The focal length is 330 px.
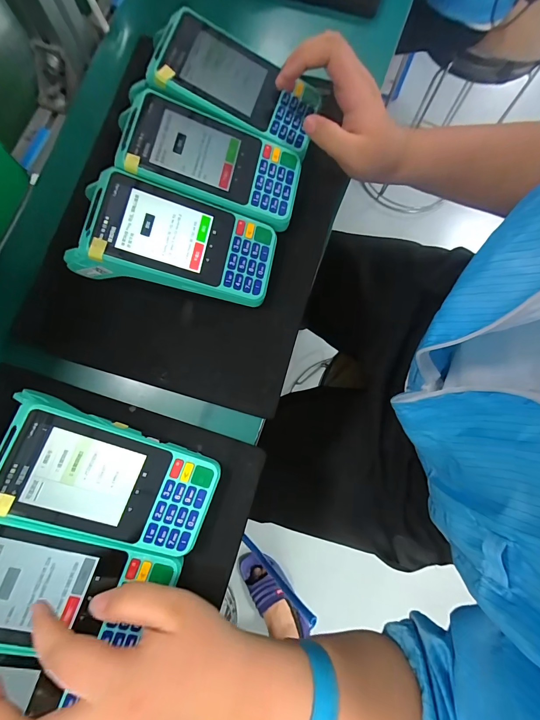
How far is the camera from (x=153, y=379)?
29.1 centimetres

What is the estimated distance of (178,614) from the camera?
0.199 metres

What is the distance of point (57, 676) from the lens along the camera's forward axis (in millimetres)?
171

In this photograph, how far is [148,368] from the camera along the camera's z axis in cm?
29.4

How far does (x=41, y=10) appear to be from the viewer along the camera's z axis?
29.1 centimetres

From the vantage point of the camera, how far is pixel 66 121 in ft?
1.179

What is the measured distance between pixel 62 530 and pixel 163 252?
214 millimetres

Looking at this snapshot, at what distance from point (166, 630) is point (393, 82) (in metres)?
1.673

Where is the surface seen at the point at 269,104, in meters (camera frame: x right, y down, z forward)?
(-0.001, -0.249, 0.322)

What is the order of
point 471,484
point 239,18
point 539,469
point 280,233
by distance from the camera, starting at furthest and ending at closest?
point 239,18, point 280,233, point 471,484, point 539,469

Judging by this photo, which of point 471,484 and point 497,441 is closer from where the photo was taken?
point 497,441

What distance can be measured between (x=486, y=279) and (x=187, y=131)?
26.3cm

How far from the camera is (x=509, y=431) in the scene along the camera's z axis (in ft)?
0.635

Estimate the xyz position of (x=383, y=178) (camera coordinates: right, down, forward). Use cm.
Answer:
(11.2, -17.9, 32.5)

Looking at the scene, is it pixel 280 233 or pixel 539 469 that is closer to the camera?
pixel 539 469

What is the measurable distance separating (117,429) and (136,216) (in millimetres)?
166

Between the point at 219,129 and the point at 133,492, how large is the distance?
30.6cm

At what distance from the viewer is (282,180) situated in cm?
29.7

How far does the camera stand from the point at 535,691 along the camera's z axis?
0.172m

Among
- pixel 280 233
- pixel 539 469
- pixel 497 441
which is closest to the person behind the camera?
pixel 539 469

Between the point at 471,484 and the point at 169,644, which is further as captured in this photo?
the point at 471,484

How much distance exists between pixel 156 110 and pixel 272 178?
0.108 metres

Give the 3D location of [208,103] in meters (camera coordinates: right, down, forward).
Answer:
(-0.053, -0.223, 0.287)
